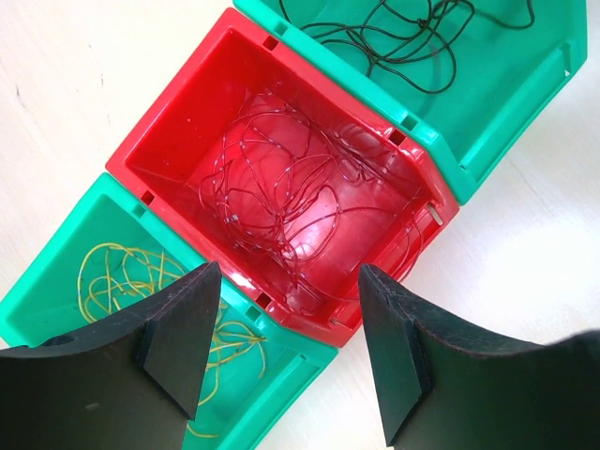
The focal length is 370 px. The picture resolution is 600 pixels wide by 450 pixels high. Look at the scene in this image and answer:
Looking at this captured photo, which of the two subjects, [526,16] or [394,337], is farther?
[526,16]

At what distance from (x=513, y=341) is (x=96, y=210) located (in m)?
0.23

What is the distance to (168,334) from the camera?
0.10 meters

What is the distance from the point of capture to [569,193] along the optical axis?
0.827 ft

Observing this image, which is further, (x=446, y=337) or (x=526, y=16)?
(x=526, y=16)

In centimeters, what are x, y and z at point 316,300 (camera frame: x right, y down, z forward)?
(1.0, 5.1, 26.6)

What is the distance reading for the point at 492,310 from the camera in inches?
10.06

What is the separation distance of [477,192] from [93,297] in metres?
0.29

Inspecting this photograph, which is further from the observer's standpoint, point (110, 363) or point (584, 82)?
point (584, 82)

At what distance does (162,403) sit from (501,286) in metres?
0.24

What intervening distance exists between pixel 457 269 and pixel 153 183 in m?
0.21

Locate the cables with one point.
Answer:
(281, 187)

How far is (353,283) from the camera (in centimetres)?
24.4

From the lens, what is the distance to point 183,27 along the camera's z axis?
297mm

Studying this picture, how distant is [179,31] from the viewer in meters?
0.30

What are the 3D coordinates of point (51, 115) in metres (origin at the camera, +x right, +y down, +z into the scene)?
(-0.217, -0.099, 0.313)

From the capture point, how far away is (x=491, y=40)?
25.9 cm

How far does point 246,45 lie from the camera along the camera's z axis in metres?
0.22
